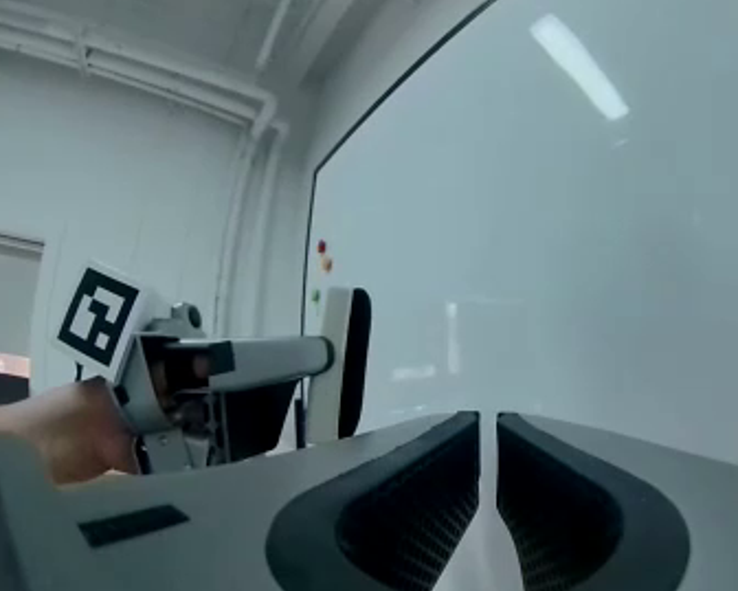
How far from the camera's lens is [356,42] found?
195.8 cm

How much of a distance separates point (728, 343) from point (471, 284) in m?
0.239

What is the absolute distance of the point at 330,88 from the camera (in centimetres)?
222.5

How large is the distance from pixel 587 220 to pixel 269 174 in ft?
7.840

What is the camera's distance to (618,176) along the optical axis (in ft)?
0.617

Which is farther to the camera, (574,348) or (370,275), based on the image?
(370,275)

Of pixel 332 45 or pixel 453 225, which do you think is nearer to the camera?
pixel 453 225

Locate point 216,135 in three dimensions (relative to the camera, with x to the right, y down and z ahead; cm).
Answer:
(-110.4, -103.1, 219.7)

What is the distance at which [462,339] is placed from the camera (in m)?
0.339

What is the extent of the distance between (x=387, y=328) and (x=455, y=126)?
28.7cm

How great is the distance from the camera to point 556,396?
0.235 meters

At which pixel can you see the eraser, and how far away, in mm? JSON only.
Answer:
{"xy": [343, 361], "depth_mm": 238}

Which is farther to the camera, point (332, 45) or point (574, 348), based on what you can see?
point (332, 45)

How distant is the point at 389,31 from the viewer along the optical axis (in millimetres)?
1512

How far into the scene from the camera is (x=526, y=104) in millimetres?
272

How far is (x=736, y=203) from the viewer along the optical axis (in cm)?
11.2

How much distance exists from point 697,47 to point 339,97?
7.305ft

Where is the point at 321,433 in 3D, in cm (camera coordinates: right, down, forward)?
(-3.5, 9.3, 23.4)
